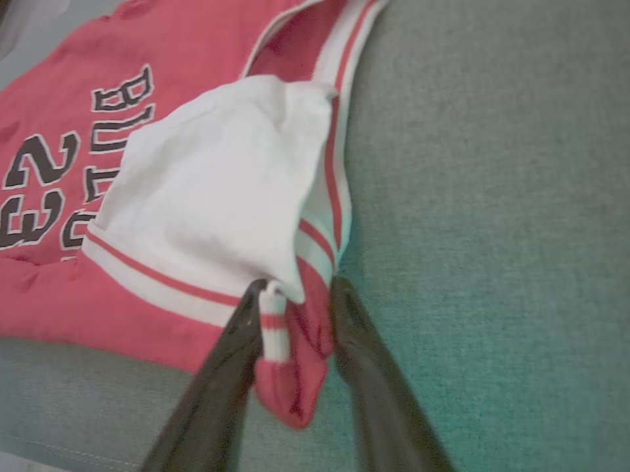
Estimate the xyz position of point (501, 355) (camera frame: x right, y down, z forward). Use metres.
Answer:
(0.063, 0.041, 0.109)

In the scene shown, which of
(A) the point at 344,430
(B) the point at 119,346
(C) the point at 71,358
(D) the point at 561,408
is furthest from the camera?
(C) the point at 71,358

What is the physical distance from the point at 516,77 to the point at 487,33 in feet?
0.081

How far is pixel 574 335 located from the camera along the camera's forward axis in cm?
10.3

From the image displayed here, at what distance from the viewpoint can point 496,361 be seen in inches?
4.31

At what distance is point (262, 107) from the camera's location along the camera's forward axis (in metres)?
0.127

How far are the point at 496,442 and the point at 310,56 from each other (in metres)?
0.175

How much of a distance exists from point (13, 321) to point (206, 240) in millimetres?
161

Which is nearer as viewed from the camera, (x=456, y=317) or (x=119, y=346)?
(x=456, y=317)

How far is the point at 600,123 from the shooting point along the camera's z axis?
0.116m

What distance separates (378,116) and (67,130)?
0.218m

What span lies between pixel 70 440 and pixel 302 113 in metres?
0.217

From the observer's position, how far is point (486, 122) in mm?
129

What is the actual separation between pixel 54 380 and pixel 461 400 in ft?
0.739

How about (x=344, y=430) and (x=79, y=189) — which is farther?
(x=79, y=189)

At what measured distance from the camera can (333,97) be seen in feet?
0.441

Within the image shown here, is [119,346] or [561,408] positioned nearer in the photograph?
[561,408]

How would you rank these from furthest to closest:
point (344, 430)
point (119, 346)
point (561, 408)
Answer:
point (119, 346), point (344, 430), point (561, 408)

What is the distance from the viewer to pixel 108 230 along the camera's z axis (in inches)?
5.94

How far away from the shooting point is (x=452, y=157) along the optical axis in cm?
13.0

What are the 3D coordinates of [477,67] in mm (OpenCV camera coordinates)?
(64, -67, 136)

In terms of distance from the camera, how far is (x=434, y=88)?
0.140 m

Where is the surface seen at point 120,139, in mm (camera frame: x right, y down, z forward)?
(-119, -59, 194)
